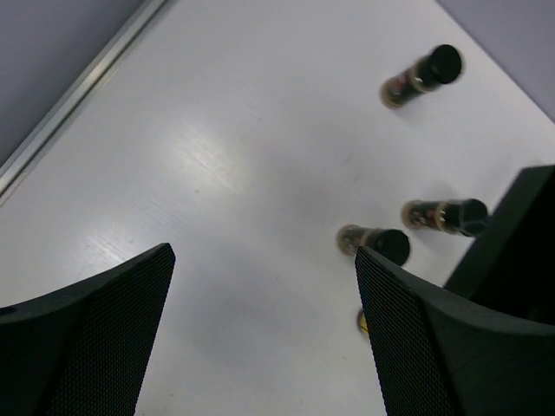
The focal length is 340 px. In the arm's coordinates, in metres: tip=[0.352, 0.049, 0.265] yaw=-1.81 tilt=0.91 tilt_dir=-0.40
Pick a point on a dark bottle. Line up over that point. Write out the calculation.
Dark bottle: at (436, 69)
Where the gripper would land: (228, 227)
Gap right in the image: about 0.198 m
Gap up in the image: about 0.162 m
Image right, in the arm's axes = (cos(yaw), sin(yaw)) = (cos(-1.81), sin(-1.81)) = (-0.237, -0.972)
Image up, in the arm's axes = (-sin(yaw), cos(yaw)) = (0.972, -0.237)
Move = gap right * image right + gap up * image up = 0.198 * (-0.237, -0.972) + 0.162 * (0.972, -0.237) = (0.111, -0.231) m
Goal = tip + move = (0.352, 0.049) + (0.111, -0.231) = (0.463, -0.182) m
Distance to move = sqrt(0.111^2 + (-0.231)^2) = 0.256 m
Lined up already (within 0.02 m)? 0.256 >= 0.02, so no
